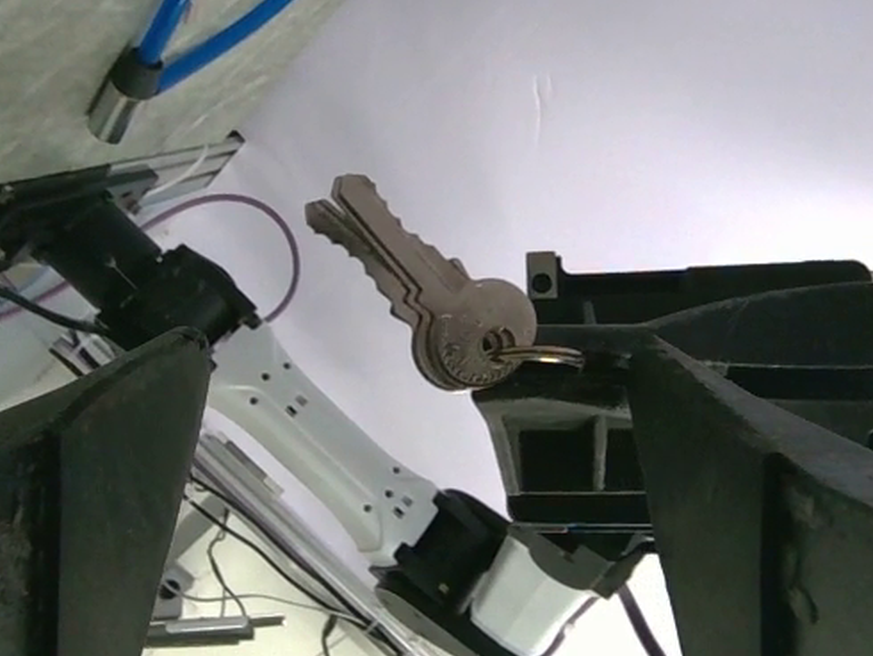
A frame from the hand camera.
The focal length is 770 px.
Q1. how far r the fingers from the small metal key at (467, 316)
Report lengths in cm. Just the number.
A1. 1.5

